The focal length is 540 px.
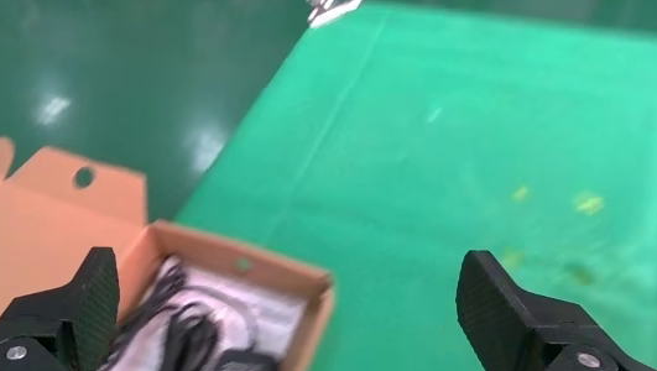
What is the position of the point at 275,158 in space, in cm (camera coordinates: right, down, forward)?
(-5.6, -2.7, 55.5)

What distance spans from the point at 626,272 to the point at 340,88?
33.0 centimetres

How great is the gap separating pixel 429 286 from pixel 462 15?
0.379 metres

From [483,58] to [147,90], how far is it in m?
0.386

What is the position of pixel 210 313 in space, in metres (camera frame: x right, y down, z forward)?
(-0.099, 0.108, 0.437)

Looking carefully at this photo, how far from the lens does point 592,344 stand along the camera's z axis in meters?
0.116

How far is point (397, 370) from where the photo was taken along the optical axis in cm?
40.8

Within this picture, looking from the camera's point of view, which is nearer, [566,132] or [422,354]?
[422,354]

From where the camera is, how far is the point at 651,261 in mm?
458

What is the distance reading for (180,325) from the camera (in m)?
0.427

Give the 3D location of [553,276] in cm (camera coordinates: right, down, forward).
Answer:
(17.9, 7.4, 45.4)

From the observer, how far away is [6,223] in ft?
1.598

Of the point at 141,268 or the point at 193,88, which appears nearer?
the point at 141,268

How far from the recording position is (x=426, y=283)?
45.4 centimetres

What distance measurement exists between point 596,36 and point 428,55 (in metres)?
0.179

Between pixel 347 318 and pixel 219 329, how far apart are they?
10.5 centimetres

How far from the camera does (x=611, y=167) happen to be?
522 mm

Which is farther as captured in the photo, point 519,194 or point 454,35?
point 454,35

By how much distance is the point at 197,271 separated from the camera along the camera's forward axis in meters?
0.464

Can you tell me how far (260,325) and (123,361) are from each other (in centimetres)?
11.5

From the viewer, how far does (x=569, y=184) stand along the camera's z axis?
512 mm
